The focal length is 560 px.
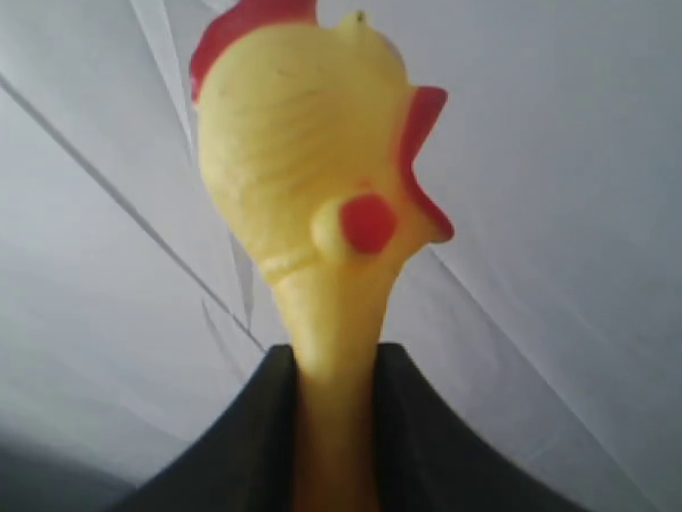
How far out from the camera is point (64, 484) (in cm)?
65.0

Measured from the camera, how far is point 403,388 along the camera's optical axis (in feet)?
0.313

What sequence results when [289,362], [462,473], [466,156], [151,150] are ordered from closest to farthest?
[462,473] < [289,362] < [466,156] < [151,150]

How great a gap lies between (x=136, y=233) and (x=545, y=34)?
27.6cm

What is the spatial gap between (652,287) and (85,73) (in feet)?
1.163

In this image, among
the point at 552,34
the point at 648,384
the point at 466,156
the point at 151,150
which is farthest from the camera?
the point at 648,384

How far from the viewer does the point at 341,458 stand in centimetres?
10.5

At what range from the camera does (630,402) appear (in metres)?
0.406

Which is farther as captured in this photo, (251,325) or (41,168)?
(251,325)

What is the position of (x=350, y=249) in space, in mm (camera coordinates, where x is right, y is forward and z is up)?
(2, 107, 1)

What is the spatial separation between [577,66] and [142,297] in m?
0.323

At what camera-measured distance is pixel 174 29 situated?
0.292m

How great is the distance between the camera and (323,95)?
11.1cm

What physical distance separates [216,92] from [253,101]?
10 mm

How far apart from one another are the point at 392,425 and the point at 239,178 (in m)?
0.055

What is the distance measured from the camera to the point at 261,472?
7.3 centimetres

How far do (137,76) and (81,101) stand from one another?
41 millimetres

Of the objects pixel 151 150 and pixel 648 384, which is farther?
pixel 648 384

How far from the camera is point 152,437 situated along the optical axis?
54.0cm

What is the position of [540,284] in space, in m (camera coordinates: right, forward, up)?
(0.125, 0.356, -0.017)

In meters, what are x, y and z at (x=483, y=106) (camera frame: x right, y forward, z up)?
(0.075, 0.294, 0.078)

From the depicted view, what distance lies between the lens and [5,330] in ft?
1.551
